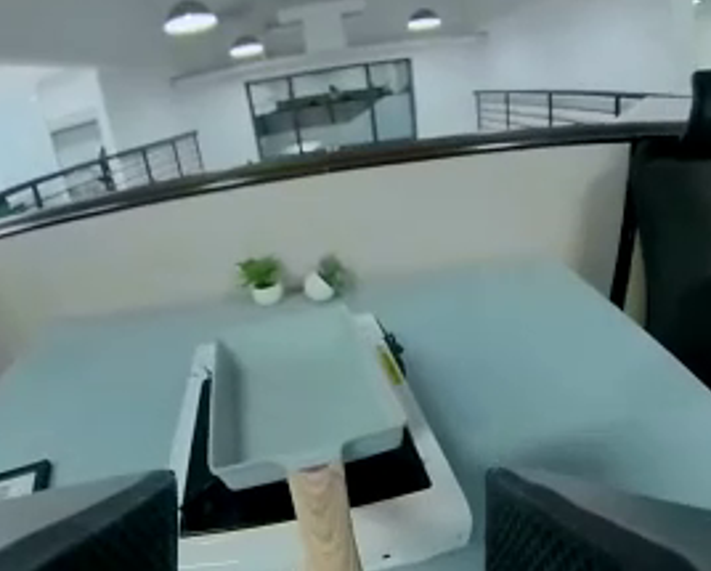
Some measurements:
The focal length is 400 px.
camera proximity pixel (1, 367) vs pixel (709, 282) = pixel (709, 282)
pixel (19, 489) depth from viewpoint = 39.8 cm
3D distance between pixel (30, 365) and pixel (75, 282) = 22.3 cm
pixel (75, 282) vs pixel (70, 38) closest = pixel (75, 282)
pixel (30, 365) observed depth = 69.7 cm
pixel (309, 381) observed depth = 41.9 cm
